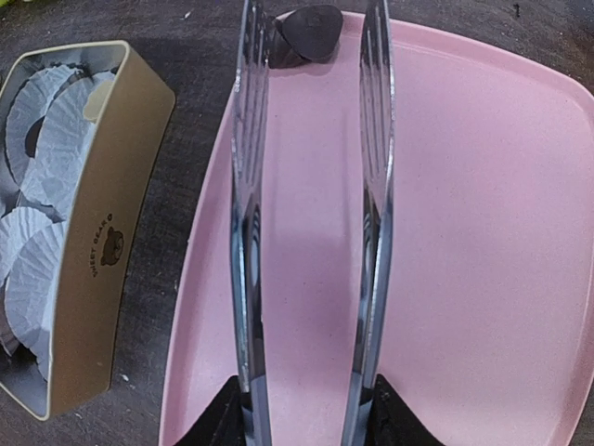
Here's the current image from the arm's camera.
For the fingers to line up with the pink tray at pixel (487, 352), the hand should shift three inches to the right.
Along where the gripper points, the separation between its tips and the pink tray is one inch.
